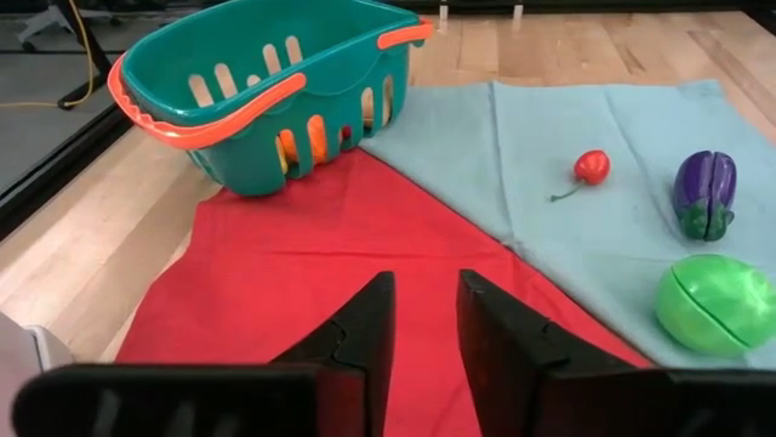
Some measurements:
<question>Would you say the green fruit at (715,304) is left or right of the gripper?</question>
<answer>right</answer>
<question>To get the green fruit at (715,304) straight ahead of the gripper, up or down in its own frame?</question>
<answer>down</answer>
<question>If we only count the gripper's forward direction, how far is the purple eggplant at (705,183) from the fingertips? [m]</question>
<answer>approximately 0.152 m</answer>
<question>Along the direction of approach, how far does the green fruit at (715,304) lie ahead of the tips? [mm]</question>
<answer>approximately 62 mm</answer>
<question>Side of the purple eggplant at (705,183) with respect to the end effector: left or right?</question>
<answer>right</answer>
